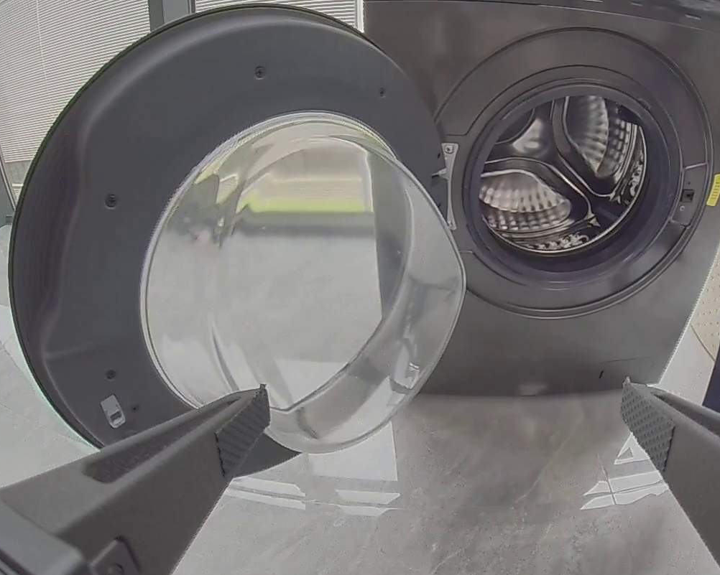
Estimate depth: the round door at pixel [108, 202]. Answer in mm.

About 205 mm

Estimate depth: point [551, 192]. Answer in mm.

About 628 mm

Estimate depth: point [521, 417]. Answer in mm.

About 702 mm

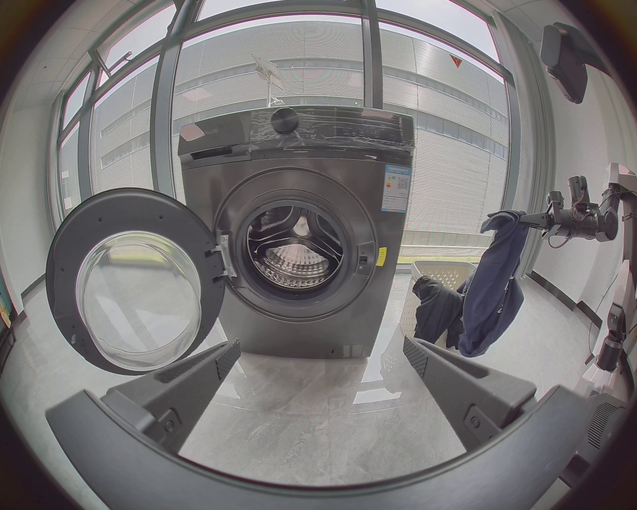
Estimate depth: the machine at pixel [298, 245]. Answer in mm.

About 738 mm

Estimate depth: point [369, 387]. Answer in mm.

About 528 mm

Estimate depth: point [360, 381]. Answer in mm.

About 555 mm

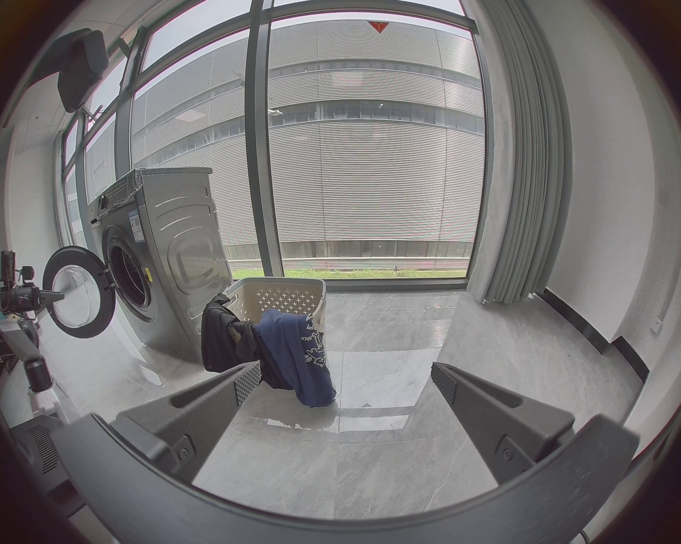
Estimate depth: the basket at pixel [279, 297]. Answer in mm.

About 741 mm

Estimate depth: point [337, 309]. Answer in mm.

About 1101 mm

Estimate depth: point [447, 222]. Answer in mm.

About 1146 mm

